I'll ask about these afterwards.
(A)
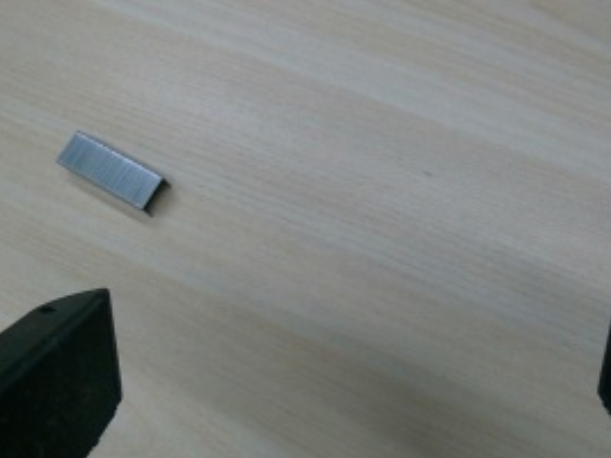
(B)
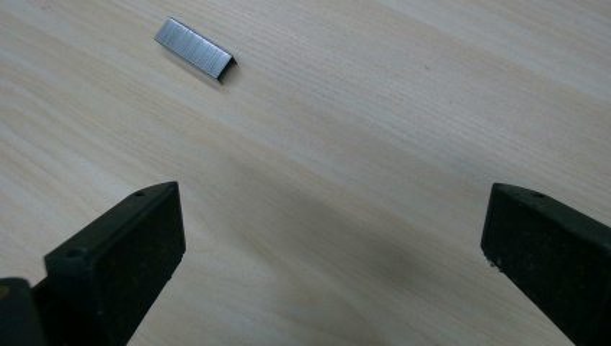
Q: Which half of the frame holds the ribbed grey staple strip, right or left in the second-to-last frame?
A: left
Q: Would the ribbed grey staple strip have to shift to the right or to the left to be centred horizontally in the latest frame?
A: right
